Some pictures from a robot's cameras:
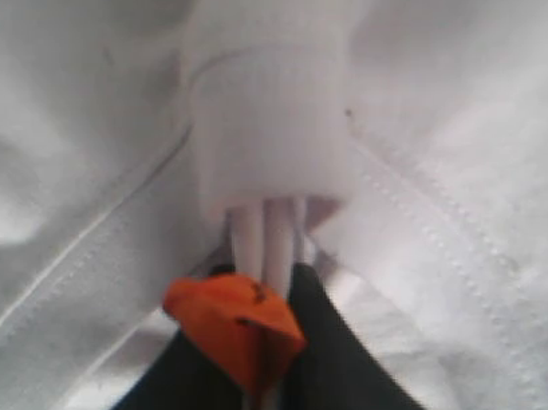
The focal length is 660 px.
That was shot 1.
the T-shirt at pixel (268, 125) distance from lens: 0.103 metres.
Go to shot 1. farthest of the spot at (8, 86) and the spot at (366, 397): The spot at (8, 86).
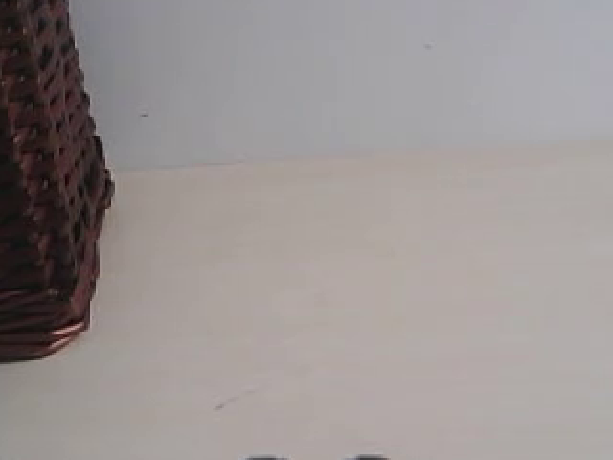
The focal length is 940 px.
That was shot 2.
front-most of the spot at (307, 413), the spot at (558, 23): The spot at (307, 413).
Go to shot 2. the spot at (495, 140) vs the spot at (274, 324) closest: The spot at (274, 324).
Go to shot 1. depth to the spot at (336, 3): 0.106 metres.
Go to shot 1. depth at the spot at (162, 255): 0.118 metres.
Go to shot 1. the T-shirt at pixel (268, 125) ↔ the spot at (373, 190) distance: 0.026 metres.
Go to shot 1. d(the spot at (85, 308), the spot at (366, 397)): 0.060 metres.
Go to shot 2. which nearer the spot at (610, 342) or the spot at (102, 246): The spot at (610, 342).
